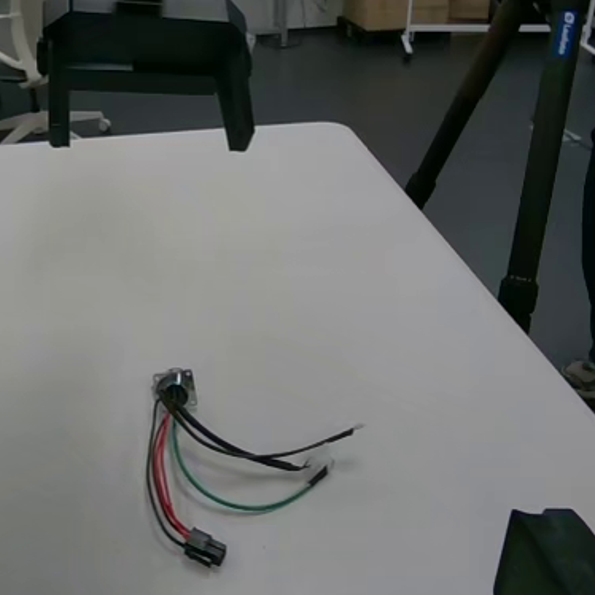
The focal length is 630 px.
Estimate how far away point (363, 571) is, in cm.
38.6
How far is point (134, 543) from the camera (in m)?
0.41
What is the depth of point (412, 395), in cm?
52.7
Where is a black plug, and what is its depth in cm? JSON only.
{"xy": [199, 546], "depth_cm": 39.5}
